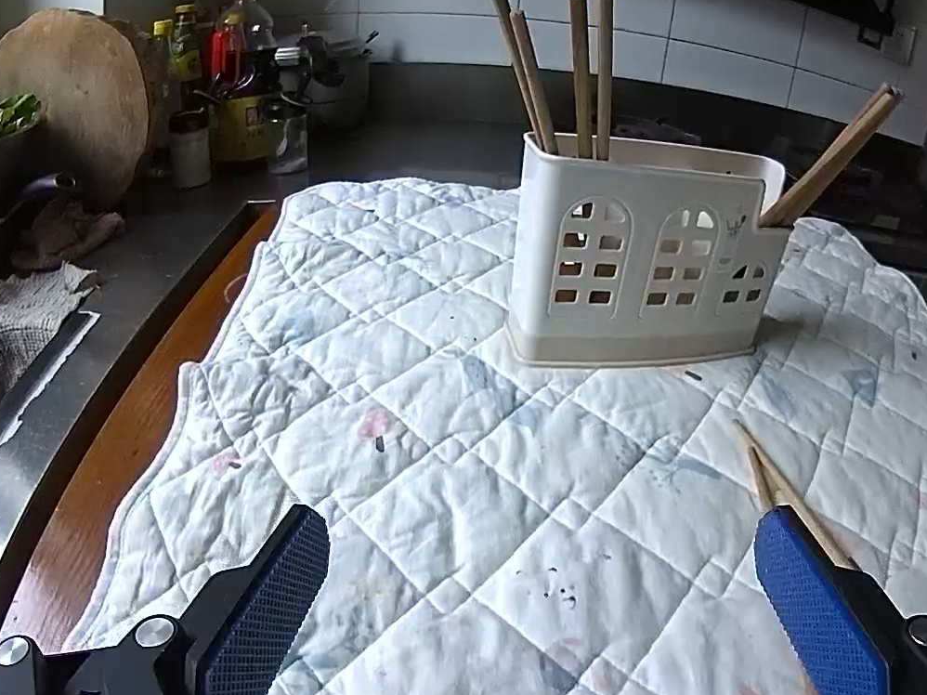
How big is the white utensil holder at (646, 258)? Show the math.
Actual span ≈ 15.4 cm
Edge pixels: (639, 364), (660, 142)
Span in the image = √((660 - 639)² + (364 - 142)²) = 223 px
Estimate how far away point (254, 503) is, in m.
0.256
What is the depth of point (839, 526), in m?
0.282
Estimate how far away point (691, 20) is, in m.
1.046
